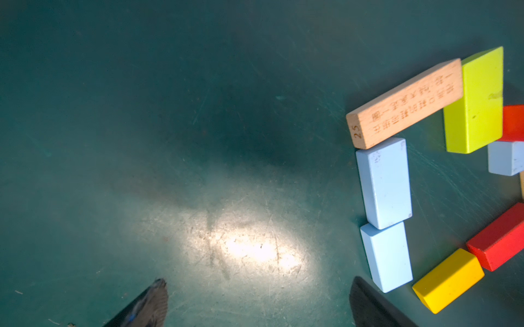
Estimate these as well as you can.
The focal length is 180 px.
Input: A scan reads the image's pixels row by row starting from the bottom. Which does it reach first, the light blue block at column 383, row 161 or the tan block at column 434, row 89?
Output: the light blue block
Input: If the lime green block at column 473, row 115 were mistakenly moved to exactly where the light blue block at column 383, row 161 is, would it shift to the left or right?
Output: left
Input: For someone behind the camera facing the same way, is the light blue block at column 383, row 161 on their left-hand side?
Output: no
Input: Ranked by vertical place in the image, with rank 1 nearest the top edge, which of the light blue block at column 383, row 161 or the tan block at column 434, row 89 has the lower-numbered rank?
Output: the tan block
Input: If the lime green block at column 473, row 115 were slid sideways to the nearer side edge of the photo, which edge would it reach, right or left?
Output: right
